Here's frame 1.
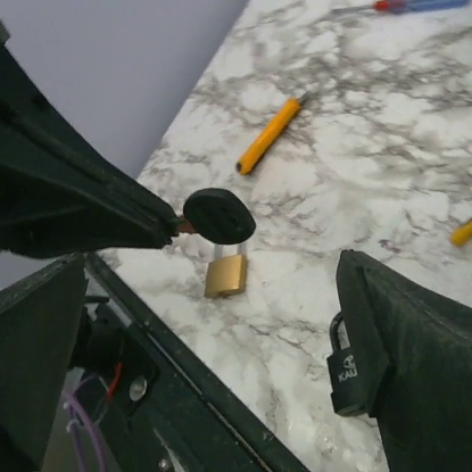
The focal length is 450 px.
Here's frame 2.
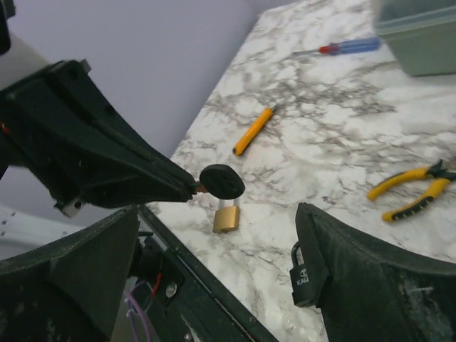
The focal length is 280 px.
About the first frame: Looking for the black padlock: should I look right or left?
Right.

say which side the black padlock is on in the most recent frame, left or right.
Right.

